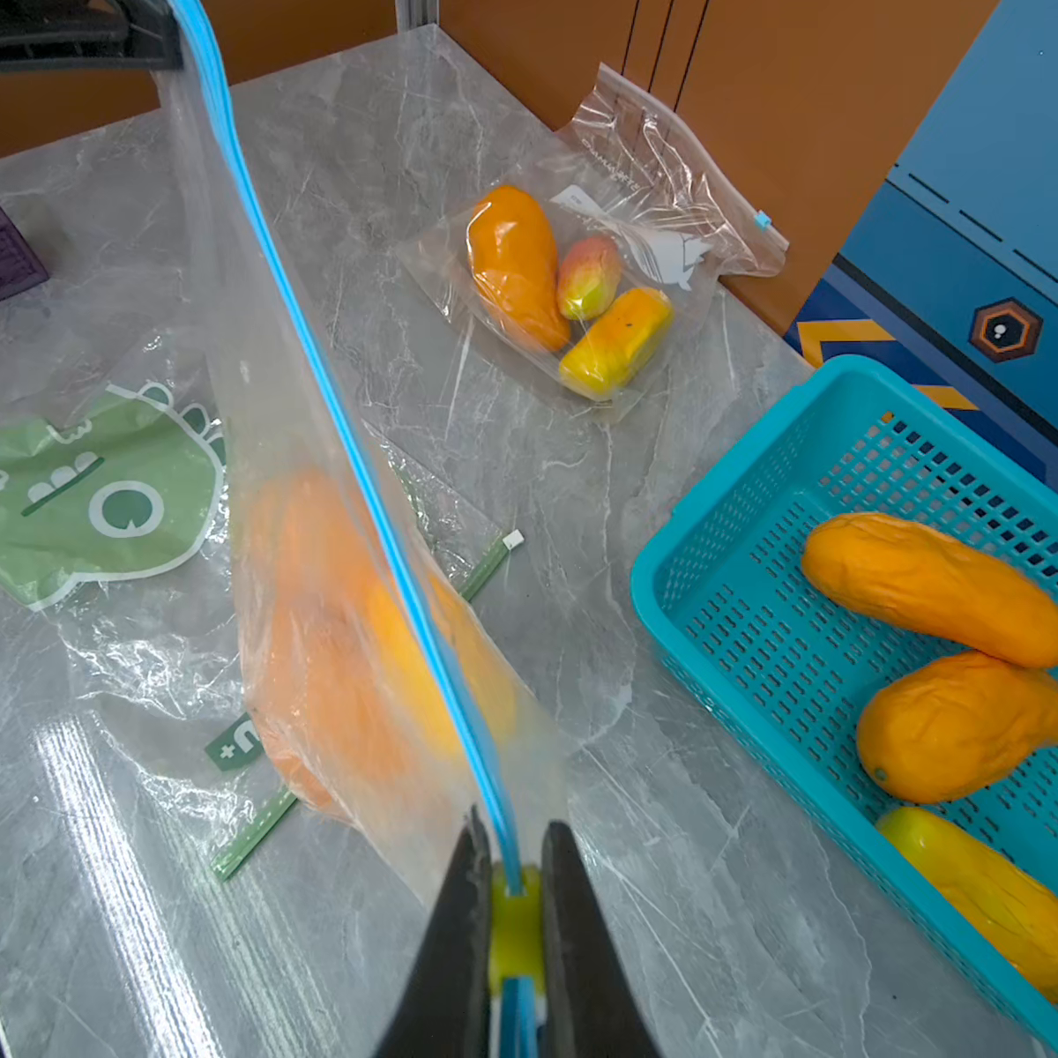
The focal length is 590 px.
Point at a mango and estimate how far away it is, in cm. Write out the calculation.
Pixel: (592, 266)
Edge pixels: (590, 236), (590, 319)
Size in pixels = 319 - 236 = 83 px
True size ≈ 7.2 cm
Distance = focal length × true size / size in pixels = 590 × 7.2 / 83 = 51.2 cm
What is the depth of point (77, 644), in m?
0.39
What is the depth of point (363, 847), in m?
0.35
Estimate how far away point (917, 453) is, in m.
0.42
